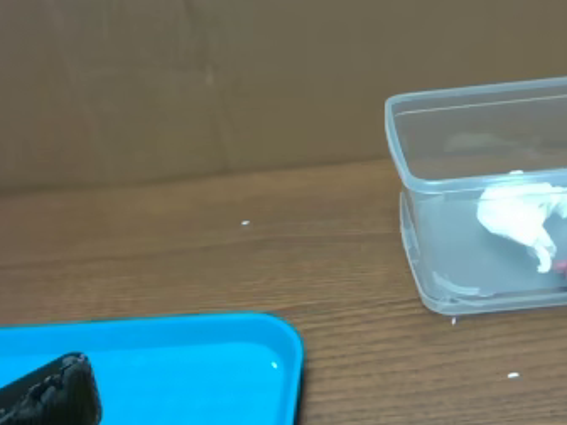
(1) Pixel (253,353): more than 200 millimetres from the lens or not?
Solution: yes
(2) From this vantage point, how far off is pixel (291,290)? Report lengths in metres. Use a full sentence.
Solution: Relative to the camera, pixel (291,290) sits at a depth of 0.434 metres.
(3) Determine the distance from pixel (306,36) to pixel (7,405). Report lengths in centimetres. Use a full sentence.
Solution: The distance separating pixel (306,36) and pixel (7,405) is roughly 53.3 centimetres.
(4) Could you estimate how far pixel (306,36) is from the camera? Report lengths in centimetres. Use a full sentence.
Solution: The distance from the camera to pixel (306,36) is 56.6 centimetres.
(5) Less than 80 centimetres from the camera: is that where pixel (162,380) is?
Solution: yes
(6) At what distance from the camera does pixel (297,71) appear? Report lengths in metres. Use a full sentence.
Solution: The camera sees pixel (297,71) at a depth of 0.586 metres.
